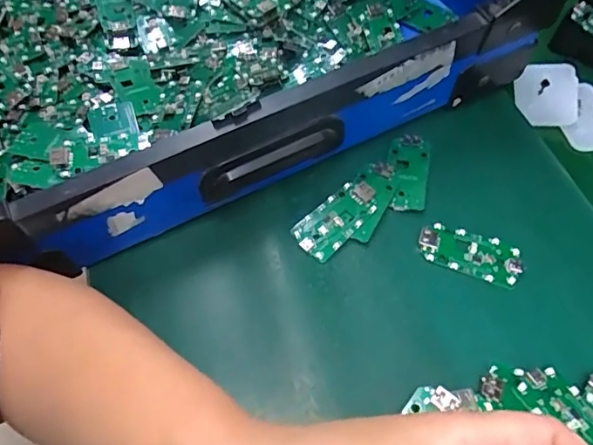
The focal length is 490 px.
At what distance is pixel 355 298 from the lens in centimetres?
31.7

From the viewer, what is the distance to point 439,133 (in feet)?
1.251

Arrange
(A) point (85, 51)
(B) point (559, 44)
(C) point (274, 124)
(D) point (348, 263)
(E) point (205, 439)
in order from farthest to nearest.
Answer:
(B) point (559, 44)
(A) point (85, 51)
(D) point (348, 263)
(C) point (274, 124)
(E) point (205, 439)

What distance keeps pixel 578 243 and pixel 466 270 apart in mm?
74

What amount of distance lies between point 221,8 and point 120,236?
22.9 cm

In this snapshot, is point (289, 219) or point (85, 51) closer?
point (289, 219)

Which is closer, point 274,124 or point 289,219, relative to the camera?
point 274,124

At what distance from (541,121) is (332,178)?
18.0 cm

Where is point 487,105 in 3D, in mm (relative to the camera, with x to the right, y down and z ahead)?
(152, -94, 400)

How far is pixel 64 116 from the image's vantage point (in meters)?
0.351

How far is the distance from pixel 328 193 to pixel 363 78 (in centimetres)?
8.3

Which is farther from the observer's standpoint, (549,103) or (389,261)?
(549,103)

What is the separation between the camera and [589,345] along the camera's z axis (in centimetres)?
30.2

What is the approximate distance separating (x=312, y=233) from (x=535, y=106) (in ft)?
0.716

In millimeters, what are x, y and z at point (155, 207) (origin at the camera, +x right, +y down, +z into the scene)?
(-91, -10, 309)

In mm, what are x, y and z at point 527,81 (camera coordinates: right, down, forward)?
(191, -117, 415)

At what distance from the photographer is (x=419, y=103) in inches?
14.41

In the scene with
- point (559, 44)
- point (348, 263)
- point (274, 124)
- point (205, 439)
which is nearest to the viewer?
point (205, 439)

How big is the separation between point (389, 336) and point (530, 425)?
0.128 metres

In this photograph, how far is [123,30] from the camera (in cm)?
39.4

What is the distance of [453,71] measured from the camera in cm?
35.0

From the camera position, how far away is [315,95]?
29.8cm

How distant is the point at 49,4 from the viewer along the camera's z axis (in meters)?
0.404
